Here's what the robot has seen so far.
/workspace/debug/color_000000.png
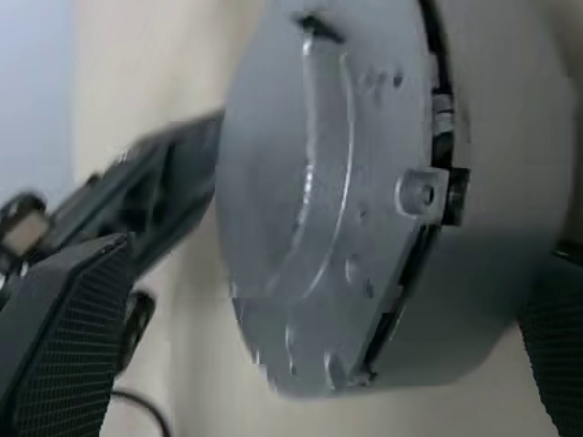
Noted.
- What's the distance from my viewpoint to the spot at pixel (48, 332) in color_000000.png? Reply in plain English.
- In camera coordinates, the spot at pixel (48, 332) in color_000000.png has a depth of 6.5 centimetres.
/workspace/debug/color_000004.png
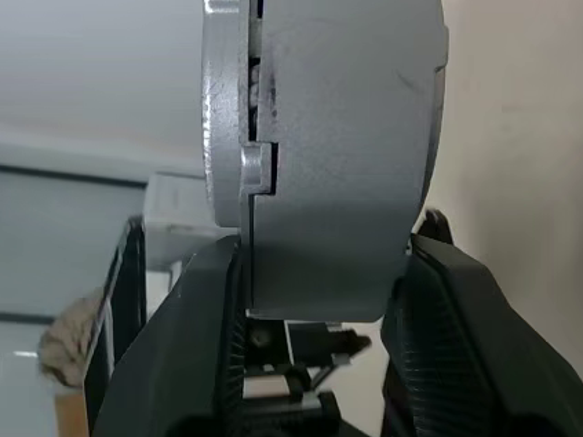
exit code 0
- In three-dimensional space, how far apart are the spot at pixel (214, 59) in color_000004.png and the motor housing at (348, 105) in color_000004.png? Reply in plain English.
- Taking depth into account, the spot at pixel (214, 59) in color_000004.png and the motor housing at (348, 105) in color_000004.png are 2.1 centimetres apart.
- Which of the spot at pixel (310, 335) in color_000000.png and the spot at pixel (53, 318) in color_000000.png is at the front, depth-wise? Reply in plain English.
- Weighing the spot at pixel (310, 335) in color_000000.png against the spot at pixel (53, 318) in color_000000.png for camera distance, the nearer is the spot at pixel (53, 318) in color_000000.png.
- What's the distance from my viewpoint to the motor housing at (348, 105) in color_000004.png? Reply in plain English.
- From the lens, the motor housing at (348, 105) in color_000004.png is about 7.6 centimetres away.
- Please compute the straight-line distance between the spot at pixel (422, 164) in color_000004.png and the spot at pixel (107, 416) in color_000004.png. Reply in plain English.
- The segment joining the spot at pixel (422, 164) in color_000004.png and the spot at pixel (107, 416) in color_000004.png has a length of 5.2 centimetres.
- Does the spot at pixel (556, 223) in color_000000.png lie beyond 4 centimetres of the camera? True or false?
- True.
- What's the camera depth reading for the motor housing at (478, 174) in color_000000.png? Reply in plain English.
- The z-distance from the camera to the motor housing at (478, 174) in color_000000.png is 7.2 centimetres.
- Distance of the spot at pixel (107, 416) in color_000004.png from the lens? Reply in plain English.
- Along the camera's viewing axis, the spot at pixel (107, 416) in color_000004.png is 6.0 centimetres out.
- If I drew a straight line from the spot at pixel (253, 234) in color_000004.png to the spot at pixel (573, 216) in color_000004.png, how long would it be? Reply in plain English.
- distance from the spot at pixel (253, 234) in color_000004.png to the spot at pixel (573, 216) in color_000004.png is roughly 15.8 centimetres
